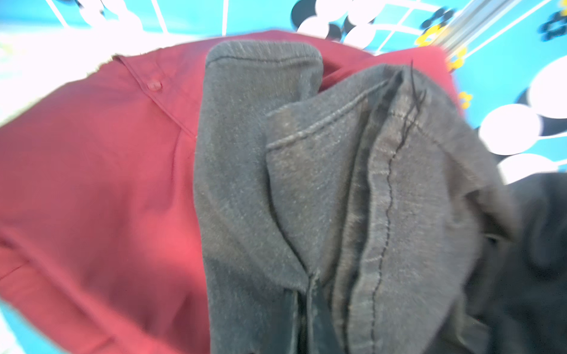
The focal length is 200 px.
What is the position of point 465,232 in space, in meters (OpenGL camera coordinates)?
(0.110, -0.031, -0.115)

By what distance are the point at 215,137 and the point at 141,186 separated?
0.110 meters

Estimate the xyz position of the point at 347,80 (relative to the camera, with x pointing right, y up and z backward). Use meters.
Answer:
(0.033, 0.046, -0.099)

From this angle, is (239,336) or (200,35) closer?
(239,336)

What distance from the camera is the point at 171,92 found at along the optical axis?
0.653 ft

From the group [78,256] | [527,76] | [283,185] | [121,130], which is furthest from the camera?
[527,76]

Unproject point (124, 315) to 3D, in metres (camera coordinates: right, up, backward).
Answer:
(-0.097, -0.079, -0.132)

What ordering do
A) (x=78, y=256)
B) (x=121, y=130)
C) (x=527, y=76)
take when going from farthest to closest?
(x=527, y=76), (x=121, y=130), (x=78, y=256)

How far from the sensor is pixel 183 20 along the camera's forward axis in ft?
0.983

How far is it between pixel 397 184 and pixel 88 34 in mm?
403

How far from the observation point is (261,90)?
0.106 meters

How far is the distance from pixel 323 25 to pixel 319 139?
331 mm

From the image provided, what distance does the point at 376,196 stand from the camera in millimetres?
91

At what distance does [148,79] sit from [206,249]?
0.188 m

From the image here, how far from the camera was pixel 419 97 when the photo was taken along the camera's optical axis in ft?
0.290

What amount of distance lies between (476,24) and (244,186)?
19.06 inches

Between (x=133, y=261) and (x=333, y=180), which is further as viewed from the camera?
(x=133, y=261)

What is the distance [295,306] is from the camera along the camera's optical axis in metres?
0.075

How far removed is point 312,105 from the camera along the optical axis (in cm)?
9.2

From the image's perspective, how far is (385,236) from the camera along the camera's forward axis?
9.1cm

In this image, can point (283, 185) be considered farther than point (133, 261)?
No

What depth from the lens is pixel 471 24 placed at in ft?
1.057

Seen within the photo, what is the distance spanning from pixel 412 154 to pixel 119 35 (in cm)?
39.0
